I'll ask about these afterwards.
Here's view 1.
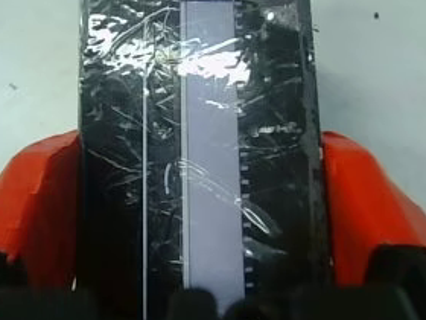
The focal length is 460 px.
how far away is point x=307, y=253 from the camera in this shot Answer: The camera is separated from point x=307, y=253 by 101 millimetres.
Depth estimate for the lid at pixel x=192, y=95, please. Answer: The lid at pixel x=192, y=95 lies at roughly 113 millimetres from the camera.
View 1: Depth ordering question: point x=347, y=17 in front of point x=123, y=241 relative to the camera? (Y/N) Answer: N
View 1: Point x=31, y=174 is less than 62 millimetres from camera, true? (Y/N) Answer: N
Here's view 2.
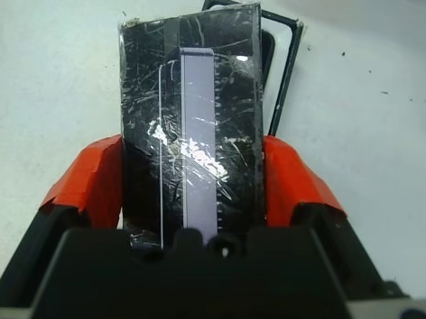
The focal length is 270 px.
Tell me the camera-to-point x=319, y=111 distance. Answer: The camera is separated from point x=319, y=111 by 173 millimetres.
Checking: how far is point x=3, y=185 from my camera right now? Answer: In this image, the depth of point x=3, y=185 is roughly 136 millimetres.
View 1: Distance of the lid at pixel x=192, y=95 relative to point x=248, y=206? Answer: The vector from point x=248, y=206 to the lid at pixel x=192, y=95 has a length of 30 millimetres.
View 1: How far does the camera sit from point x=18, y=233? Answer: Point x=18, y=233 has a depth from the camera of 79 millimetres.
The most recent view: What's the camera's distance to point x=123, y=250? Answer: From where the picture was taken, point x=123, y=250 is about 54 millimetres away.
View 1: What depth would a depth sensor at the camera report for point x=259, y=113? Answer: Looking through the camera, point x=259, y=113 is about 109 millimetres away.
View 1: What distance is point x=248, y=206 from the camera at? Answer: Point x=248, y=206 is at a depth of 105 millimetres.
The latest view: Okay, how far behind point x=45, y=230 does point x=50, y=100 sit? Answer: Along the optical axis, point x=50, y=100 is offset behind point x=45, y=230 by 81 millimetres.
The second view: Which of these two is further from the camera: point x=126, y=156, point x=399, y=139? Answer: Between point x=126, y=156 and point x=399, y=139, the object deeper in the scene is point x=399, y=139.
